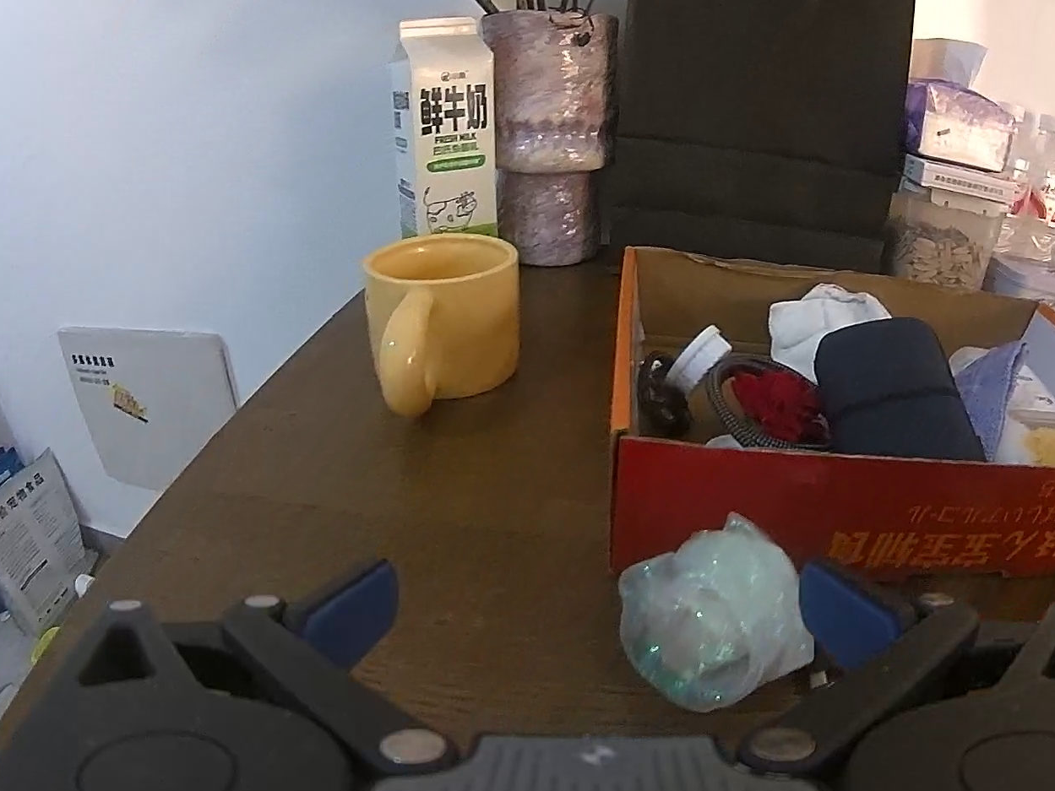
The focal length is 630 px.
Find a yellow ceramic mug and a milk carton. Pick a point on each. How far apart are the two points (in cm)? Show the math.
Yellow ceramic mug: pixel (443, 295), depth ~ 33.6 cm
Milk carton: pixel (443, 63), depth ~ 44.6 cm
Gap in the image plane ~ 22.1 cm
Depth gap = 44.6 - 33.6 = 11.0 cm
Distance = sqrt(gap in the image plane**2 + depth gap**2) = sqrt(22.1**2 + 11.0**2) = 24.7 cm
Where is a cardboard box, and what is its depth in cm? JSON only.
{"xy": [889, 517], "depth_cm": 22.8}
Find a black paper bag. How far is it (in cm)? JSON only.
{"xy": [766, 60], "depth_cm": 47.2}
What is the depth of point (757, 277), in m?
0.414
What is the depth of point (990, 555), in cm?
24.0
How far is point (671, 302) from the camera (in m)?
0.429
